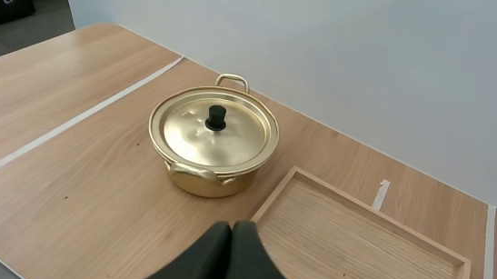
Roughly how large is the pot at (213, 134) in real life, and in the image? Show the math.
Real size ≈ 16.6 cm
Edge pixels: (191, 89), (245, 189)
Apparent size = √((245 - 191)² + (189 - 89)²) = 114 px
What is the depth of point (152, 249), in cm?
40.2
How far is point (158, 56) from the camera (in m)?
0.69
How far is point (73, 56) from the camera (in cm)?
64.5
